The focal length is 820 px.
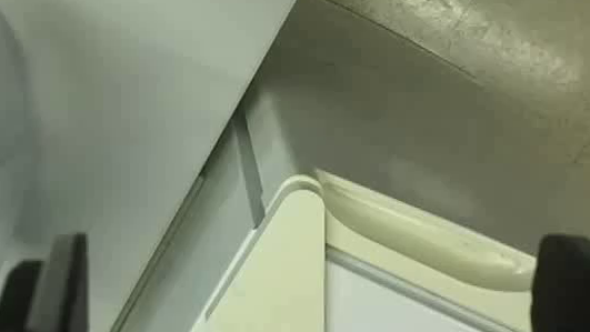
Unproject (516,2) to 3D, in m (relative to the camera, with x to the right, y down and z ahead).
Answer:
(0.361, -0.273, 1.448)

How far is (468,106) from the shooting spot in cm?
109.2

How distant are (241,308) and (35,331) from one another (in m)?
0.395

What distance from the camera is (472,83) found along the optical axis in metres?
1.397

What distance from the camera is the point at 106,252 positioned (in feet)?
2.141

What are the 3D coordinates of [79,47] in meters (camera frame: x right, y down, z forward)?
(-0.158, -0.088, 0.585)

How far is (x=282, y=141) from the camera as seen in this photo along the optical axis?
535 mm

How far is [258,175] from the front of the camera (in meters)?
0.541

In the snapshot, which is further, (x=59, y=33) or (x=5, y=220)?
(x=59, y=33)

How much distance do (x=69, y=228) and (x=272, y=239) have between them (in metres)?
0.224

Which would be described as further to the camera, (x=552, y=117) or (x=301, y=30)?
(x=552, y=117)

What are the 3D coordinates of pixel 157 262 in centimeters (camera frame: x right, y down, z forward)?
(-11.6, 8.2, 67.7)

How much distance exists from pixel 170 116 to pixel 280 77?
0.395 feet

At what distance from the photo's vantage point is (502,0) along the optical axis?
1.443 m

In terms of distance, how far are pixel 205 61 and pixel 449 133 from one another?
31.5 cm

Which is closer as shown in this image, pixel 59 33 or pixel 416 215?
pixel 416 215

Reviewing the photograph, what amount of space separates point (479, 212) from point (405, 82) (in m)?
0.426

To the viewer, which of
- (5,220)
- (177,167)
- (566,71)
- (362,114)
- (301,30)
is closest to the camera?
(5,220)

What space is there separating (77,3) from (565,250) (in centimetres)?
47.9

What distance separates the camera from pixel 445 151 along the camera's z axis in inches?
28.92

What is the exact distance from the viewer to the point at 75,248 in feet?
0.484

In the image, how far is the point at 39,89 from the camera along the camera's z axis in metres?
0.593

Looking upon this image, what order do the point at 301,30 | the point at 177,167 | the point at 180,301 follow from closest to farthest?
the point at 180,301
the point at 177,167
the point at 301,30
